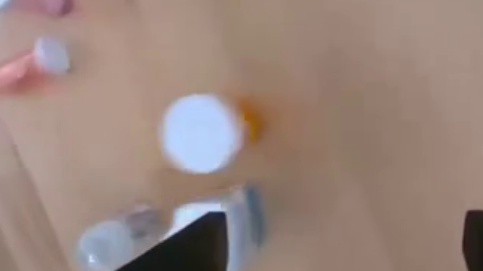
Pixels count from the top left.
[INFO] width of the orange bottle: 4.4 cm.
